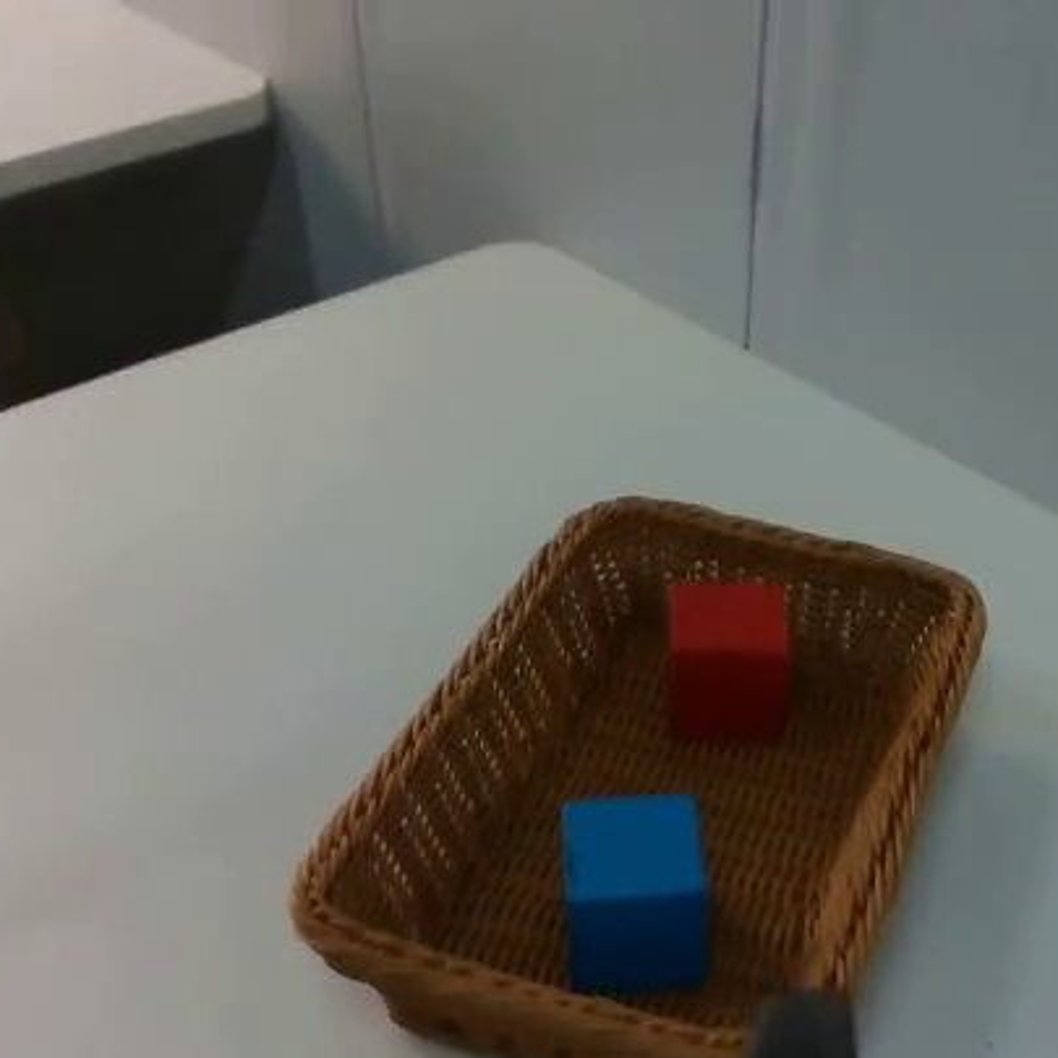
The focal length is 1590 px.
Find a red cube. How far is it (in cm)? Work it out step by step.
Pixel: (730, 659)
Endpoints: (728, 583), (728, 737)
Apparent size = 737 - 583 = 154 px
Physical size ≈ 6.7 cm
Distance from the camera = focal length × physical size / apparent size = 1590 × 6.7 / 154 = 69.2 cm
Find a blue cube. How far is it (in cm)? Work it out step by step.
Pixel: (638, 894)
Endpoints: (632, 799), (642, 989)
Apparent size = √((642 - 632)² + (989 - 799)²) = 190 px
Physical size ≈ 6.9 cm
Distance from the camera = focal length × physical size / apparent size = 1590 × 6.9 / 190 = 57.7 cm
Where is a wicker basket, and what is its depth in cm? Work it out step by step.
Pixel: (429, 889)
Endpoints: (420, 711), (899, 877)
Apparent size = √((899 - 420)² + (877 - 711)²) = 507 px
Physical size ≈ 19.6 cm
Distance from the camera = focal length × physical size / apparent size = 1590 × 19.6 / 507 = 61.5 cm
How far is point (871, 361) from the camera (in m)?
0.91
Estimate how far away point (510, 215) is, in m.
1.09
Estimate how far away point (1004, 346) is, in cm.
83.6
